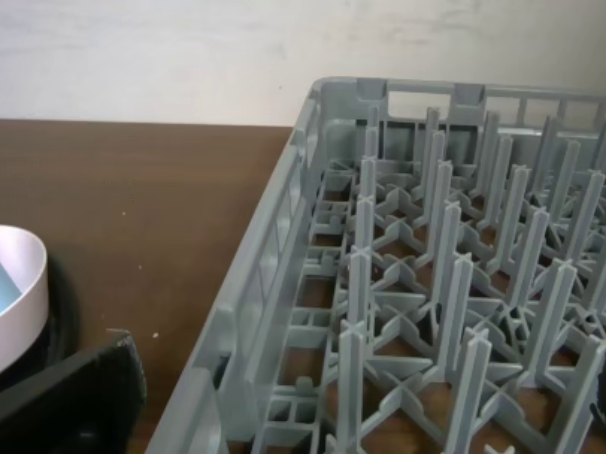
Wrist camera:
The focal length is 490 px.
how much left or right till im lined up with the grey rack at (524, 275)
Tell me briefly.
Answer:
99 millimetres right, approximately.
how far in front of the tool tip is the grey rack at (524, 275), along the approach
Tell me briefly.
Answer:
Approximately 191 millimetres.
how far in front of the tool tip is the white bowl at (23, 324), along the approach
Tell me briefly.
Answer:
Approximately 157 millimetres.
What left-right shift would put the TCP in line with the white bowl at (23, 324)? Tell me briefly.
Answer:
I'd say 213 millimetres left.
